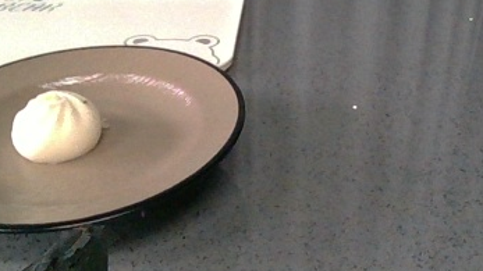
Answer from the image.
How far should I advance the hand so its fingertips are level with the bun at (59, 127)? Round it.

Approx. 23 cm

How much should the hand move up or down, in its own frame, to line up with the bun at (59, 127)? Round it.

Down 11 cm

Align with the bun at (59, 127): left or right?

Left

